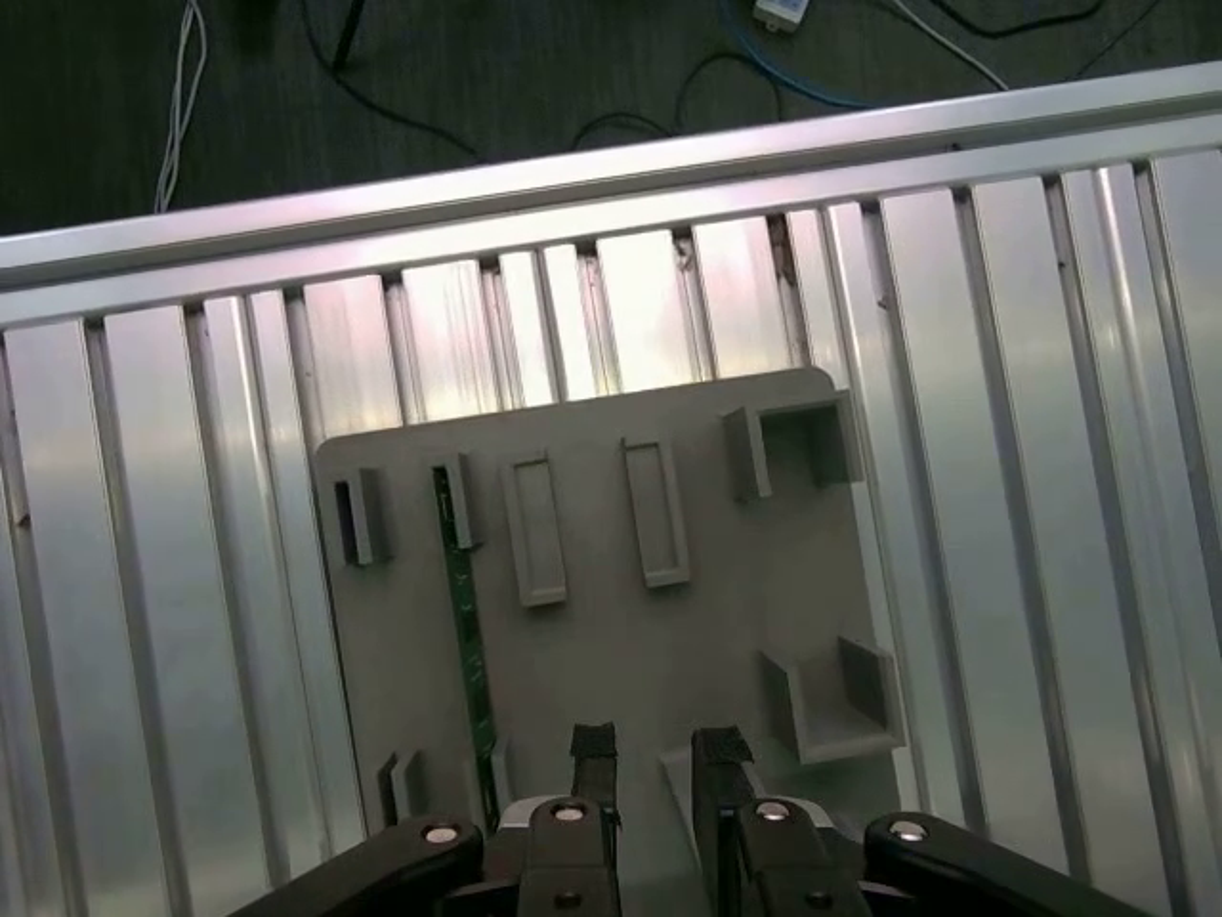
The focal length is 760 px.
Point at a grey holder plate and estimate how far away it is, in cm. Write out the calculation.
Position in the image: (611, 658)
Endpoints: (348, 692), (867, 612)
Apparent size = sqrt((867 - 348)^2 + (692 - 612)^2) = 525 px
Actual size ≈ 20.5 cm
Distance = focal length * actual size / apparent size = 760 * 20.5 / 525 = 29.7 cm
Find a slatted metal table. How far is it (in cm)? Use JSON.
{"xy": [174, 574], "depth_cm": 29.6}
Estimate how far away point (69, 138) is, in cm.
112.6
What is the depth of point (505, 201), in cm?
30.8
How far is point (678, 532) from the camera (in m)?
0.286
